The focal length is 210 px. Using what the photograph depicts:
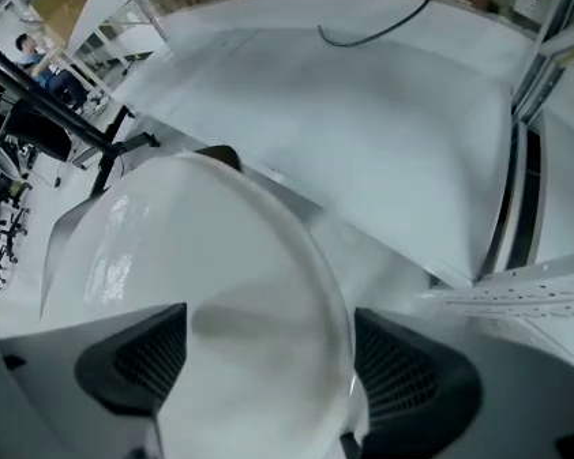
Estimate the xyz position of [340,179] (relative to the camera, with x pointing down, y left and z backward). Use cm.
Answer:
(-10.0, -10.7, -40.0)

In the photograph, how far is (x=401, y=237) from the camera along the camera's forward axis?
344 mm

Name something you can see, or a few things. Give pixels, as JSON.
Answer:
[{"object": "cushion", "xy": [212, 313]}]

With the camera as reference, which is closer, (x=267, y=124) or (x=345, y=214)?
(x=345, y=214)

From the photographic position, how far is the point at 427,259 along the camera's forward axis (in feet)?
1.063

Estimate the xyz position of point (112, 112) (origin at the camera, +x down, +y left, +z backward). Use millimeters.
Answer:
(-1025, 1544, -1289)

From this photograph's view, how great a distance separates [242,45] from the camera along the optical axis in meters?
0.646

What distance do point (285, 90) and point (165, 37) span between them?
1.425 meters

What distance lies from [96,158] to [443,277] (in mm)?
1866

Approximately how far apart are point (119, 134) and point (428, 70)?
1670mm

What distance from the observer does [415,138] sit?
0.379 metres

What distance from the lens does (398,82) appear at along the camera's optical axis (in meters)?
0.421

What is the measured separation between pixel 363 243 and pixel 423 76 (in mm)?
475

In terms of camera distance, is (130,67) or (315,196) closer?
(315,196)

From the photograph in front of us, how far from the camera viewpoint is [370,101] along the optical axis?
1.402 feet

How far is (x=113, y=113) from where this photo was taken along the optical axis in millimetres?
1268

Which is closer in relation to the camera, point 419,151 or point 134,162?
point 419,151

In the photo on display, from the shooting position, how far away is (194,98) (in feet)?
1.996
